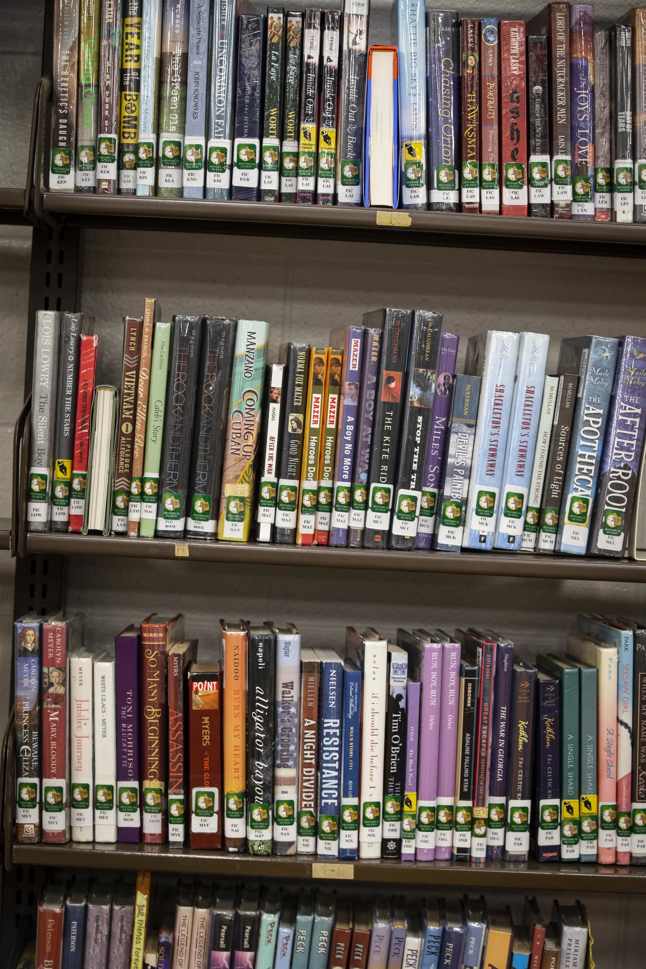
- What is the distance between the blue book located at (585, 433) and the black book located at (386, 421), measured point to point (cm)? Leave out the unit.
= 19.3
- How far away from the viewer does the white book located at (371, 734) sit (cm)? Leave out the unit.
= 97.9
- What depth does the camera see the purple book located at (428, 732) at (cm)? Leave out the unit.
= 98.1
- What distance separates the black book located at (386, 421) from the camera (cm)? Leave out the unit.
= 96.8
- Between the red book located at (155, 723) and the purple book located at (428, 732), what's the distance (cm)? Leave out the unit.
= 26.7
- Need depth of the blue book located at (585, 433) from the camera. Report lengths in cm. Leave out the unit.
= 97.2
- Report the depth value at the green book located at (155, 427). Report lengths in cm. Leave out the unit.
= 96.9
